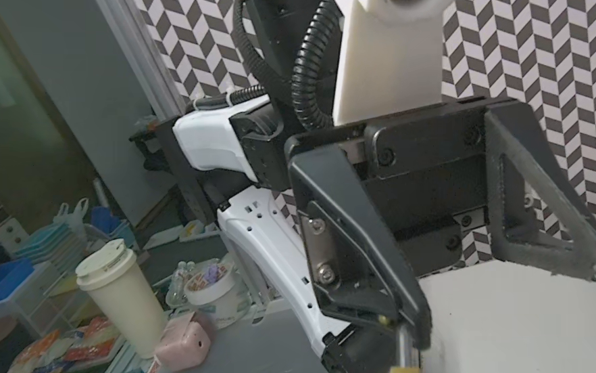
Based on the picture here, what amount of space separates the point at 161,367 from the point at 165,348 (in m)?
0.058

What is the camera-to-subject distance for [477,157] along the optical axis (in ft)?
0.619

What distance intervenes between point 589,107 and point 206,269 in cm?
71.0

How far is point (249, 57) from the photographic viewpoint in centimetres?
28.2

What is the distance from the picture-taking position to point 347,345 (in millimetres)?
463

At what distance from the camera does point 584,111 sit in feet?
2.051

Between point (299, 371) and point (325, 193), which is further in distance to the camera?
point (299, 371)

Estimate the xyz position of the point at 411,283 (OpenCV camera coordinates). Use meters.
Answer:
(0.034, 0.027, 0.127)

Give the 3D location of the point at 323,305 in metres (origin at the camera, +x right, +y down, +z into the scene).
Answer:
(0.013, 0.049, 0.196)

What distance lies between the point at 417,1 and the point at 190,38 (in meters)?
0.611

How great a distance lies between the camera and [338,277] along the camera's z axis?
19.0 centimetres

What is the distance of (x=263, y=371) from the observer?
694mm

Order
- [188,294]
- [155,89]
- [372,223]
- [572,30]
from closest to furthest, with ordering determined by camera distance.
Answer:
[372,223]
[572,30]
[155,89]
[188,294]

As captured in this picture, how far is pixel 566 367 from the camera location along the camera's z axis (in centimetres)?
47.5

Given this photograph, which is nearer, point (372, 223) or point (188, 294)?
point (372, 223)

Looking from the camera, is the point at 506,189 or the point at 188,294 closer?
the point at 506,189

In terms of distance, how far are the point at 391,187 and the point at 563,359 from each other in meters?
0.452

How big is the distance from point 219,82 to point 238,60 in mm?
47

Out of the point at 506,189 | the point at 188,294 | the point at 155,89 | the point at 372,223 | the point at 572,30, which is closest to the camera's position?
the point at 372,223

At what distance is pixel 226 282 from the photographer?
0.840m

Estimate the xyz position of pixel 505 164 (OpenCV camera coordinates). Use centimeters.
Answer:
(8.3, -0.8, 16.8)

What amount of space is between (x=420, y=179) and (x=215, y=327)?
2.371ft

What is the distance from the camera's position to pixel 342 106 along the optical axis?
0.188 m
